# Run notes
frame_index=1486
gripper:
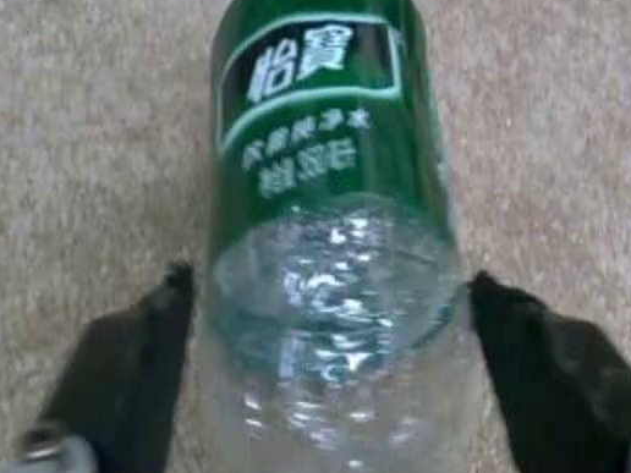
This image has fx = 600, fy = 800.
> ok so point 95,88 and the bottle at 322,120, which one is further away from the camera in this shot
Point 95,88 is further.
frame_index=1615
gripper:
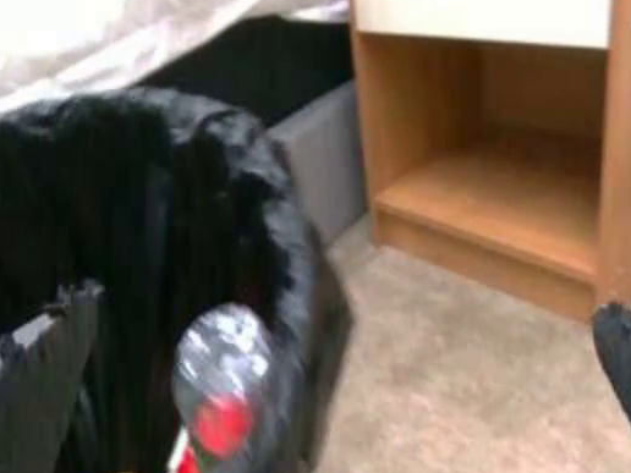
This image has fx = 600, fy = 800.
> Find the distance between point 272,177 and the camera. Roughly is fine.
Somewhere near 0.34 metres.
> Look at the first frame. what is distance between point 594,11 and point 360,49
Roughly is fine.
0.20 metres
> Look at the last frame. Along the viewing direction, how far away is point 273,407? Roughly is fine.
Roughly 0.25 metres.
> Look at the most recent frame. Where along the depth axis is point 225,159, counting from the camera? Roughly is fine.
Approximately 0.36 metres.
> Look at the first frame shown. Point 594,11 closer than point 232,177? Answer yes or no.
no
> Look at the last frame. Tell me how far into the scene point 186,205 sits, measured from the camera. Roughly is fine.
I'd estimate 0.39 metres.
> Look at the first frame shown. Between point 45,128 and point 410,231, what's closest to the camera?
Point 410,231, I think.
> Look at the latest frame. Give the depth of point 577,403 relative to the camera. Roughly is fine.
Estimated at 0.68 metres.
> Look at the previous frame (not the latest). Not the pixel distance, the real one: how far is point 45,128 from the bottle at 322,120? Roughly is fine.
Just about 0.09 metres.
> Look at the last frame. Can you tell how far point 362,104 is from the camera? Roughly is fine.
The depth is 0.95 metres.
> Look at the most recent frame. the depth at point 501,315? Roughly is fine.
Its depth is about 0.83 metres.
